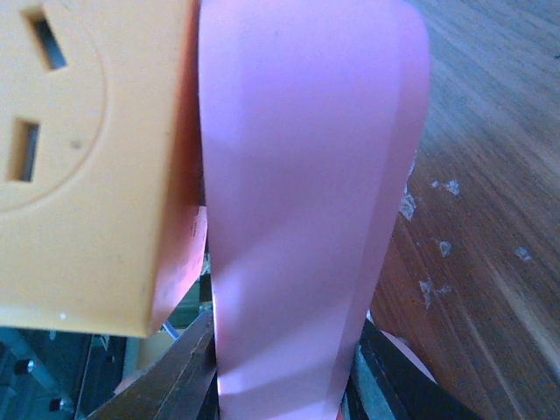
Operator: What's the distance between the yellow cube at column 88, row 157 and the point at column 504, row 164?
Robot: 87 mm
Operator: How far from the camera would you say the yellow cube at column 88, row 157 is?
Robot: 43 mm
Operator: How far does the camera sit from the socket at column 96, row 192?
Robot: 44 mm
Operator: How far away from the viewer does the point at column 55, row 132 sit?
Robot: 43 mm
